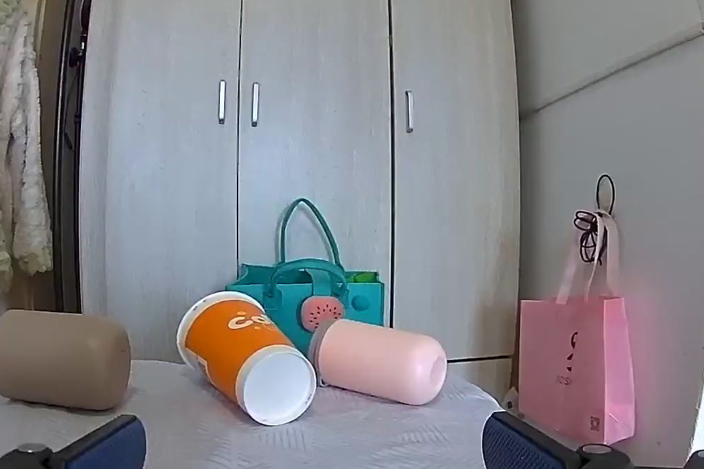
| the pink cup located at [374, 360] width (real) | 5.8 centimetres. |
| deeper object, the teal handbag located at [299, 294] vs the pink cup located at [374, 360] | The teal handbag. |
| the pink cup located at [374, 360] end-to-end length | 12.1 centimetres. |
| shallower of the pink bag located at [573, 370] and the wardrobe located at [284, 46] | The pink bag. |
